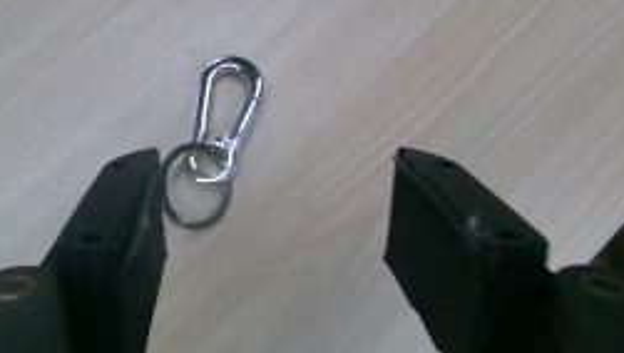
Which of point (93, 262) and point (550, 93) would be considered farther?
point (550, 93)

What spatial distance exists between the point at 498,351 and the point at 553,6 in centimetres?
19.6

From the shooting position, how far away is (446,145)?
0.217 m

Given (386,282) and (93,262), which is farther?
(386,282)

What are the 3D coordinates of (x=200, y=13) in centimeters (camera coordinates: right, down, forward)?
(-4.2, -6.1, 19.8)

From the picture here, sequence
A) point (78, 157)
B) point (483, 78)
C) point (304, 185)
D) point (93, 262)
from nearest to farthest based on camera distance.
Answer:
point (93, 262), point (78, 157), point (304, 185), point (483, 78)

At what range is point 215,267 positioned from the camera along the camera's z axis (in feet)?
0.619

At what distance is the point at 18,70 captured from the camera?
0.583ft

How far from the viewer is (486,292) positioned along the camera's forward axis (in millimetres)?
78

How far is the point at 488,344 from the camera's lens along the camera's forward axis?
80mm

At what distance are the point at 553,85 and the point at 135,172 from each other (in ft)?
0.630

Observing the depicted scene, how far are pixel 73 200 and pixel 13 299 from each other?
0.411 ft

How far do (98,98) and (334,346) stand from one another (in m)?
0.122

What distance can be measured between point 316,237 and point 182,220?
49 mm

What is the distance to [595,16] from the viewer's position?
9.50 inches

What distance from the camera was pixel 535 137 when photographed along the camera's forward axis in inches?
8.93

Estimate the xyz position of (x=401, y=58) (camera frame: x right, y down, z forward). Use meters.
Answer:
(0.034, -0.046, 0.217)

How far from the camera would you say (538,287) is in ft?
0.259

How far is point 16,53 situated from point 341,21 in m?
0.123

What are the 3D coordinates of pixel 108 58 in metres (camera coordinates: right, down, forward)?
(-0.074, -0.043, 0.187)

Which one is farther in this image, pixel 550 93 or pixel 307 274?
pixel 550 93

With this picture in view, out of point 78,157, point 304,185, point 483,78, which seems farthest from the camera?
point 483,78

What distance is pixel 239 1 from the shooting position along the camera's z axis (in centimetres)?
20.2
